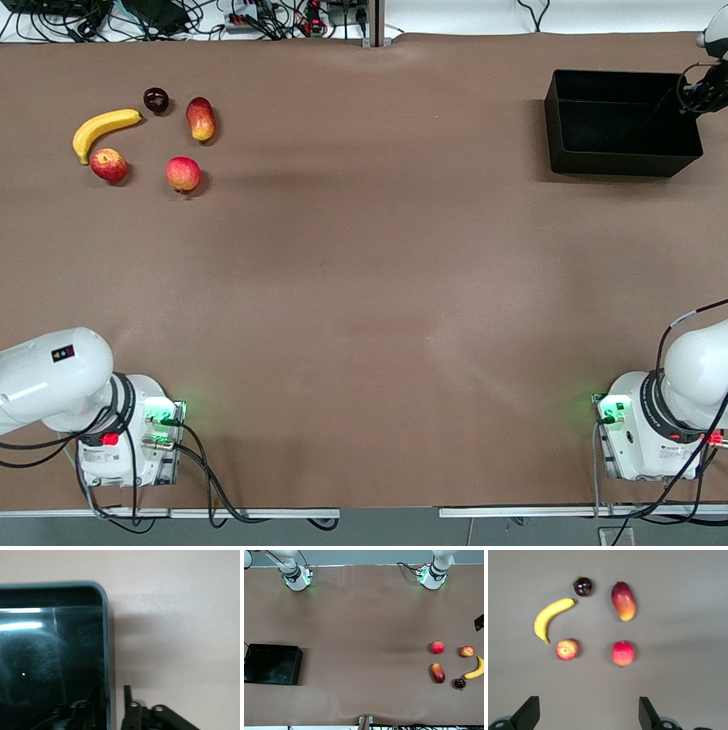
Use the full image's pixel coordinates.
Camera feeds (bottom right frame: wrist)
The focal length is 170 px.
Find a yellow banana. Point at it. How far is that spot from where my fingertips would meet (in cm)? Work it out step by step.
Where the fingertips would meet: at (589, 705), depth ≈ 16.4 cm
Yellow banana: at (550, 615), depth ≈ 57.2 cm
Forward = object depth - fingertip depth = 57.2 - 16.4 = 40.8 cm
Right of the fingertips ≈ -15.6 cm
Down from the fingertips ≈ -14.9 cm
Total distance = √(forward² + right² + down²) = √(40.8² + (-15.6)² + (-14.9)²) = 46.2 cm
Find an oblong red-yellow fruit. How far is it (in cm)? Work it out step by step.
Pixel: (624, 601)
Opposite edges: (615, 584), (632, 618)
Size in pixels = √((632 - 615)² + (618 - 584)²) = 38 px
Real size ≈ 11.7 cm
Distance from the camera = focal length × real size / size in pixels = 170 × 11.7 / 38 = 52.3 cm
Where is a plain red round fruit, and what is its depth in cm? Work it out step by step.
Pixel: (623, 653)
Opposite edges: (623, 641), (623, 666)
Size in pixels = 666 - 641 = 25 px
Real size ≈ 8.2 cm
Distance from the camera = focal length × real size / size in pixels = 170 × 8.2 / 25 = 55.8 cm
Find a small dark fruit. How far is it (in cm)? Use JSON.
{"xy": [582, 586], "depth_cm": 52.8}
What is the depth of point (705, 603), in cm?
53.4
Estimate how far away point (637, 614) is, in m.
0.567
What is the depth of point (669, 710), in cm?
61.1
